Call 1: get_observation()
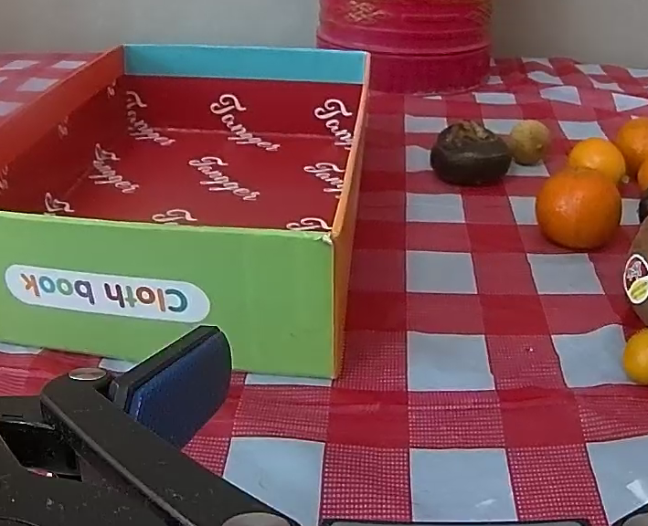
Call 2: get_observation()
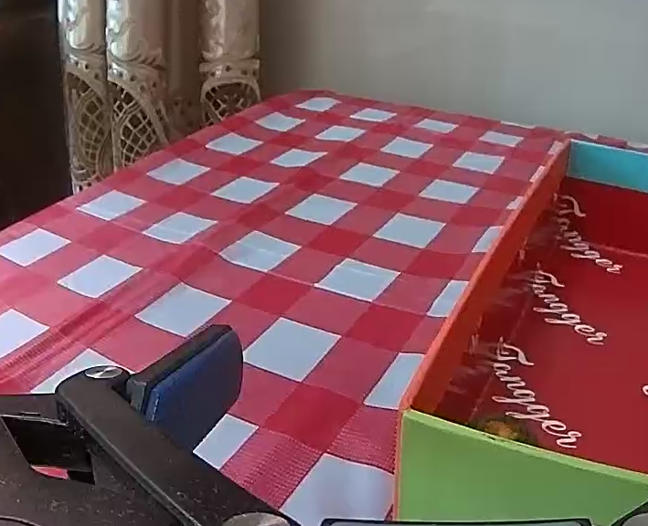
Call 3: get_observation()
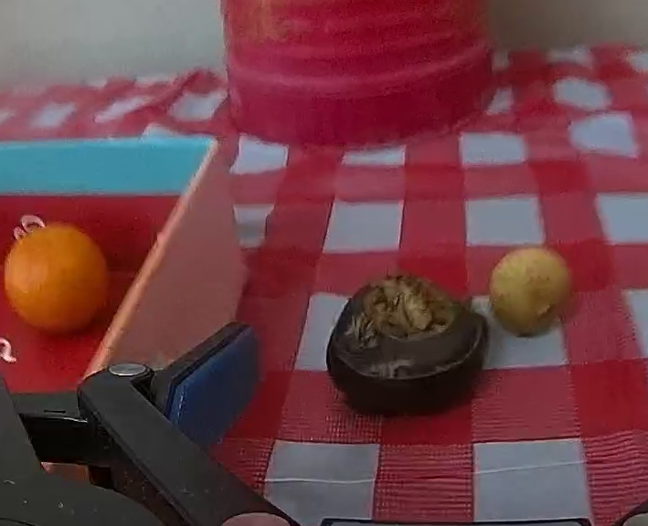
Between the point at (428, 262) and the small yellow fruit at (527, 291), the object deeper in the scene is the point at (428, 262).
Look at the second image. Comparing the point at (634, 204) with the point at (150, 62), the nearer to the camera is the point at (634, 204).
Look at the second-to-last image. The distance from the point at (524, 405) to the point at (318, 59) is 20.0 in.
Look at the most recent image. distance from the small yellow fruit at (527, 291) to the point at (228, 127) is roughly 8.3 in
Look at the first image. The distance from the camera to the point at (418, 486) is 7.7 in.
